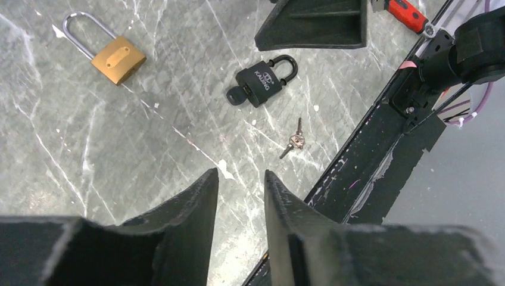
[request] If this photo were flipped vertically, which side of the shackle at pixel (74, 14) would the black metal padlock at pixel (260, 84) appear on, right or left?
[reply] right
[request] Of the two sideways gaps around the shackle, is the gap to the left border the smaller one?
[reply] yes
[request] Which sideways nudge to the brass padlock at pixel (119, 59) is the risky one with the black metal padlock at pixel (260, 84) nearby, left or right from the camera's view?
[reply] right
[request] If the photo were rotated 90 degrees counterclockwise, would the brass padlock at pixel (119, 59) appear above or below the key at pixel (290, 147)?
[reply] below
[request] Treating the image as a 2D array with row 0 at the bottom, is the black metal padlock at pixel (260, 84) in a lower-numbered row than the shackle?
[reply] yes
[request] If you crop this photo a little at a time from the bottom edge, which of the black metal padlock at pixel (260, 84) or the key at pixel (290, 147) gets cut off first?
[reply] the key
